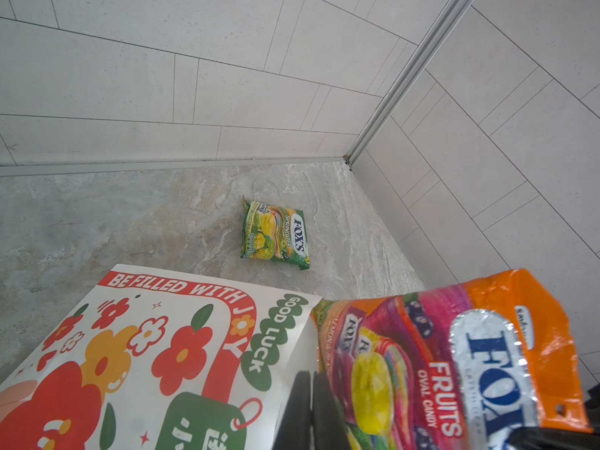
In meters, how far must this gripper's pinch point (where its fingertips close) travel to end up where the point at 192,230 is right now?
0.442

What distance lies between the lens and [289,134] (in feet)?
2.200

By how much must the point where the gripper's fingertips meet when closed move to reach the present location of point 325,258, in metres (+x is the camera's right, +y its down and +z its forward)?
(0.057, 0.019, 0.486)

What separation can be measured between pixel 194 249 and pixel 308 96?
411 mm

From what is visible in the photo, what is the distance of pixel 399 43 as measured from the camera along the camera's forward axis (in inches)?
23.78

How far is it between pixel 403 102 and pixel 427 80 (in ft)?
0.240

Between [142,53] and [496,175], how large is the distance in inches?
28.46

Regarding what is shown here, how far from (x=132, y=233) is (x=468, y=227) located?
0.741 metres

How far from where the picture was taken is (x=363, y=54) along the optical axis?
58.4 cm

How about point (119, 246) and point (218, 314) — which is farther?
point (119, 246)

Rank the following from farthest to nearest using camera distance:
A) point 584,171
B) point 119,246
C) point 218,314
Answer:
point 584,171, point 119,246, point 218,314

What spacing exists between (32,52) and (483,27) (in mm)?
795

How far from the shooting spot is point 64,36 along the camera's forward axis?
13.65 inches

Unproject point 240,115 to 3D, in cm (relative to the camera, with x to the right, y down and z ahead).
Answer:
(-12.8, -21.9, 56.0)

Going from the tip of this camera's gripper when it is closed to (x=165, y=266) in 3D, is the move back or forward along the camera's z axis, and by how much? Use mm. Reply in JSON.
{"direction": "forward", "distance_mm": 333}

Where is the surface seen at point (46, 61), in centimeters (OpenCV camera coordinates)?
(-33.5, -20.3, 35.6)

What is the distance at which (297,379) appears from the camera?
0.274 feet

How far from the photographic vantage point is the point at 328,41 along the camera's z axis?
0.520 metres

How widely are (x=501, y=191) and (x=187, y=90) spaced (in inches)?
27.17

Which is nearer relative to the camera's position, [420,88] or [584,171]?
[584,171]

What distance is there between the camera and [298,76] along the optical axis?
1.809ft

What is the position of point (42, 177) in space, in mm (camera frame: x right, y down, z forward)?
(-415, -72, 423)

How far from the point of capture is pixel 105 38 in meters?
0.366

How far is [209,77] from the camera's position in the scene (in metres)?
0.470

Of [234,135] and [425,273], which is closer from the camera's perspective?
[234,135]

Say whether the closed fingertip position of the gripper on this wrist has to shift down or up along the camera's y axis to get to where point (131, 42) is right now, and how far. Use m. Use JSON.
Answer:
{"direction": "up", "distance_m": 0.300}

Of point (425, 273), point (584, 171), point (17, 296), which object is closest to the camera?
point (17, 296)
